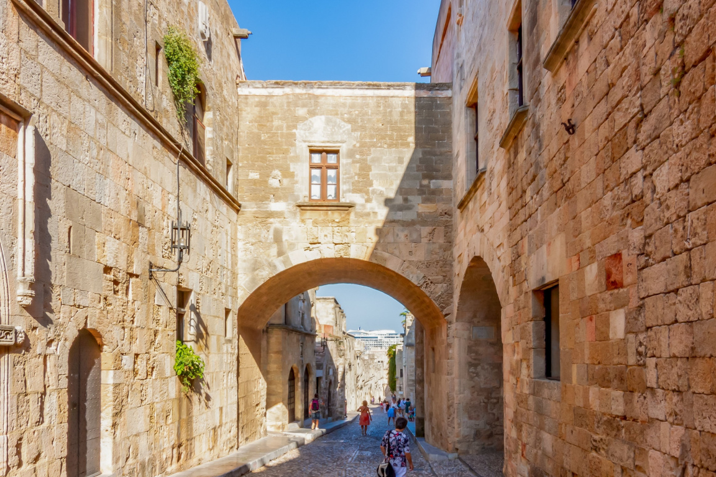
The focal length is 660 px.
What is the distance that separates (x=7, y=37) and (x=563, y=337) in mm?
4947

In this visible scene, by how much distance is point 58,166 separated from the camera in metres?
5.66

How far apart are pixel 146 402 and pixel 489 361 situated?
6034 millimetres

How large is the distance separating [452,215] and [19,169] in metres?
8.45

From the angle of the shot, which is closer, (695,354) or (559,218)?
(695,354)

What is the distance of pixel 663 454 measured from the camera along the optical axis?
3586 millimetres

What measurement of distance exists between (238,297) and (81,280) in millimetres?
5985

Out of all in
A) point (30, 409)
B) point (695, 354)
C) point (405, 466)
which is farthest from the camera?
point (405, 466)

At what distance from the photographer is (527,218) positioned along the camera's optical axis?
21.5ft

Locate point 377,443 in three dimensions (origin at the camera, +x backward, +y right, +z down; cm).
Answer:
(-1631, 49, 508)

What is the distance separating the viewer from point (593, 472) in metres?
4.67

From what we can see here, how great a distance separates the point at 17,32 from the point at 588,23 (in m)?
4.30

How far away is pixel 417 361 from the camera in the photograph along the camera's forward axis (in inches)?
683

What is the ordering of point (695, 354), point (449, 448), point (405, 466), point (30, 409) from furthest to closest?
point (449, 448) > point (405, 466) > point (30, 409) > point (695, 354)

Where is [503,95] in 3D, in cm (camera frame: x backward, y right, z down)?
(-785, 174, -171)

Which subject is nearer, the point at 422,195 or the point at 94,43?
the point at 94,43

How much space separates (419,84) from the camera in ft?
41.4

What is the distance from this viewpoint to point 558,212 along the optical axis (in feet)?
18.0

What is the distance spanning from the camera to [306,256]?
12170mm

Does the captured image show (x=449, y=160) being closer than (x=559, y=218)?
No

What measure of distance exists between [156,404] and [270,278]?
455 centimetres

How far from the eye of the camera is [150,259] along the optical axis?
308 inches

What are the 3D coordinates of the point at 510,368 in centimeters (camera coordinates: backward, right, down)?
(-746, 173, 148)
